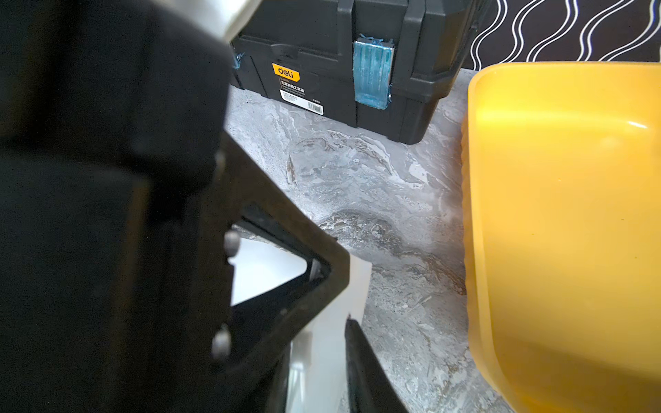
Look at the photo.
[request] The yellow tray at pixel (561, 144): how far in front of the fingers, along the direction the hand points in cm?
[reply] 25.5 centimeters
[request] Shift the hand to face the yellow tray: how much over and up or down in cm?
[reply] right by 32.6 centimeters and up by 1.3 centimeters
